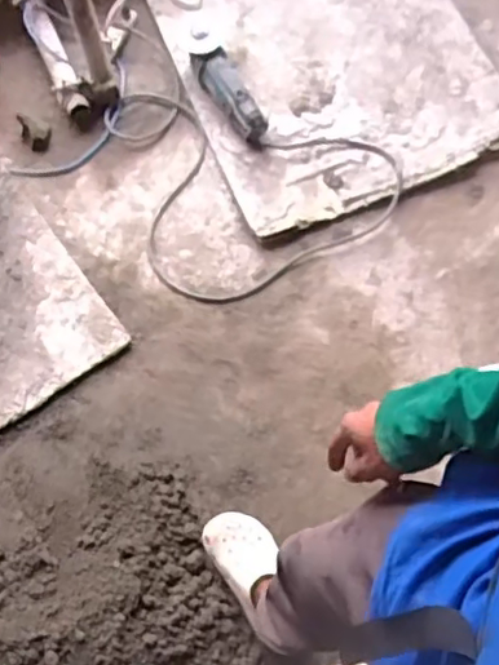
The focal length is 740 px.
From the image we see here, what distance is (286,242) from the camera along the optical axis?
5.019ft

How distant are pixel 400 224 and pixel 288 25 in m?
0.529

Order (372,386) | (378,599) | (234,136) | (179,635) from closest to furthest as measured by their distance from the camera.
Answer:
(378,599) → (179,635) → (372,386) → (234,136)

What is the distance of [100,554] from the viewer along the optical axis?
3.978ft

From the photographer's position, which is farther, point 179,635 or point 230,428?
point 230,428

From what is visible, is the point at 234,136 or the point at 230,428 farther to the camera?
the point at 234,136

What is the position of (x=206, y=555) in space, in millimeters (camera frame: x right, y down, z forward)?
(-74, 391, 1249)

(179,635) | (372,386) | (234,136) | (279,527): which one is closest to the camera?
(179,635)

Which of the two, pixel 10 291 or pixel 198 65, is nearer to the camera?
pixel 10 291

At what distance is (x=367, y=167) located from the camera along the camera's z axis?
1.595 meters

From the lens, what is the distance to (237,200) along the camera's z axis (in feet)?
5.166

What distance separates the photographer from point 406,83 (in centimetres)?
169.9

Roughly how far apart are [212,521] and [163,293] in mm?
480

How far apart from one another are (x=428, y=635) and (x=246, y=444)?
90.3 centimetres

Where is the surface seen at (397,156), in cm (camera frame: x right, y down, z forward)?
(28.7, -33.8, 160.4)

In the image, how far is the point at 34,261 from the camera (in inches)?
57.69

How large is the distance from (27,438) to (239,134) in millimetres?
759

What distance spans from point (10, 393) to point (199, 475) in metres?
0.392

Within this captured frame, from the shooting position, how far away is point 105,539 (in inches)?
49.14

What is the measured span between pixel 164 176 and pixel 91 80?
0.244 m

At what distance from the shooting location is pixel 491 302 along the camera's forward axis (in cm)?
151.9

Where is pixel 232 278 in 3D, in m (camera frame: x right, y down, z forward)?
(-0.038, -0.101, 1.510)

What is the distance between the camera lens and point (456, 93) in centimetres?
167.6
